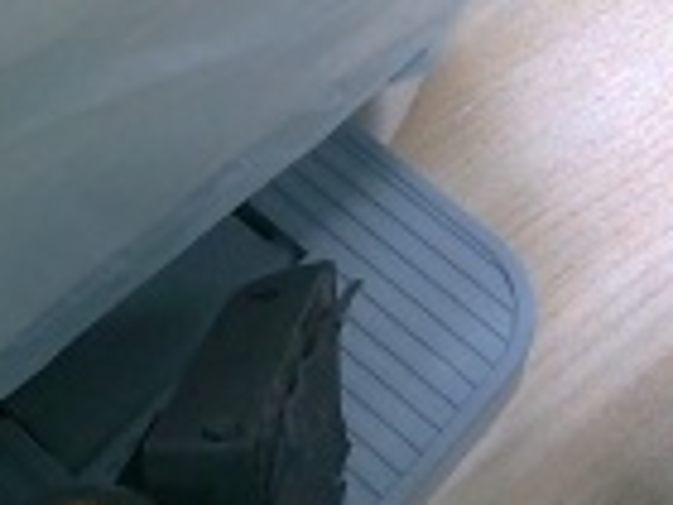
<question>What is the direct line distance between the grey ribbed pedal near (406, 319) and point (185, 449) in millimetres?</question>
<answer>58 mm</answer>
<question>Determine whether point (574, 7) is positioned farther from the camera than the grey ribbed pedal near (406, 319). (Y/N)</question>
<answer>Y</answer>
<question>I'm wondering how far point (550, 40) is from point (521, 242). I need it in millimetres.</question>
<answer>37 mm</answer>
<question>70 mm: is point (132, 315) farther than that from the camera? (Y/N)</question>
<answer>Y</answer>
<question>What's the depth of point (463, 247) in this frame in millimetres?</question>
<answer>132 mm</answer>
